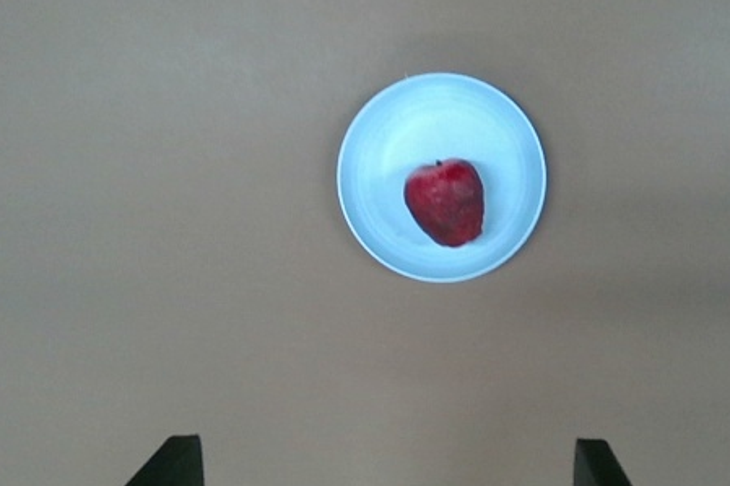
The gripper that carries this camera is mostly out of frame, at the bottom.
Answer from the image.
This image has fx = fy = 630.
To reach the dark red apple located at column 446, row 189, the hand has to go right.
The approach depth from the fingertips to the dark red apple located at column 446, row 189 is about 40.9 cm.
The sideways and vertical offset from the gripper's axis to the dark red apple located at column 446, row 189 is 2.6 cm to the right and 7.0 cm up.
